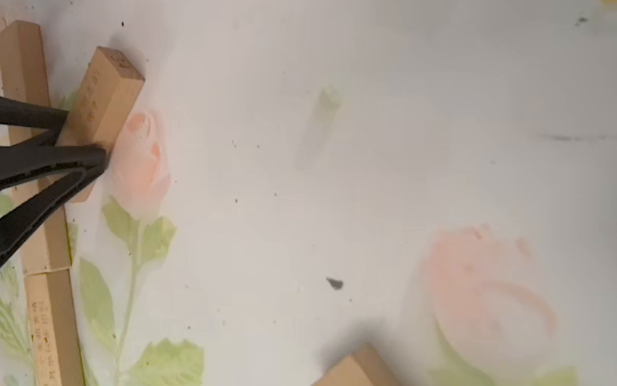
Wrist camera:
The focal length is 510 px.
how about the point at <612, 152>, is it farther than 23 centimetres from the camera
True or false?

false

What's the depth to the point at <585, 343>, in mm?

Around 158 millimetres.

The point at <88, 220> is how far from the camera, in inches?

About 10.4 inches.

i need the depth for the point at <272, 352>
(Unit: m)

That's 0.209 metres.

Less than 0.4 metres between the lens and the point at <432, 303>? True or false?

true

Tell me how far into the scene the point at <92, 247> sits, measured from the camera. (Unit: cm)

Approximately 26.4 centimetres.

